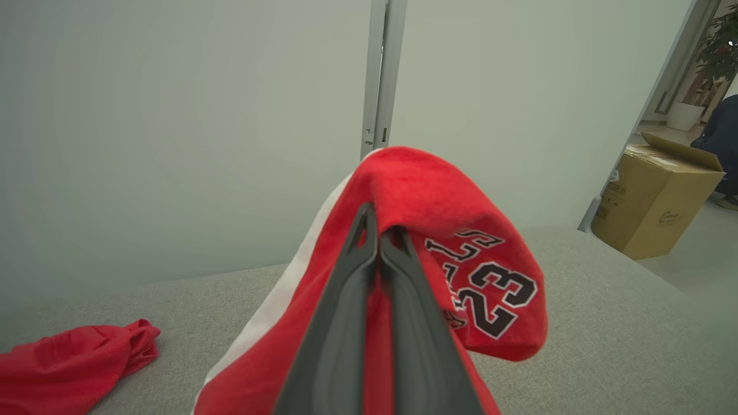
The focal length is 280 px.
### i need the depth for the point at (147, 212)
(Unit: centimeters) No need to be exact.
38

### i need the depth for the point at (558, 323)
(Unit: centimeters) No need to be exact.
33

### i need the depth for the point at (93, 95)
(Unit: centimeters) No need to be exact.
32

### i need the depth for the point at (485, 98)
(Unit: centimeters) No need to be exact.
47

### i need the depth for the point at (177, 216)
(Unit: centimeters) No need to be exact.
40

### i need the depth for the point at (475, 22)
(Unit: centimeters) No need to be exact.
41

